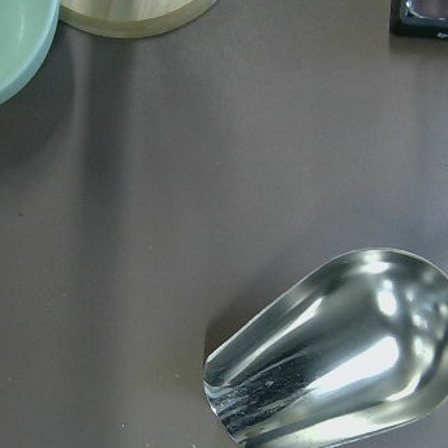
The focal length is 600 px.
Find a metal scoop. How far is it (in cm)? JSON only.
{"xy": [353, 356], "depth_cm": 33.0}
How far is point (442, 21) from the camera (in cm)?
34.4
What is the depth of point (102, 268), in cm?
35.4
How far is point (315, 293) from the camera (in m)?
0.322
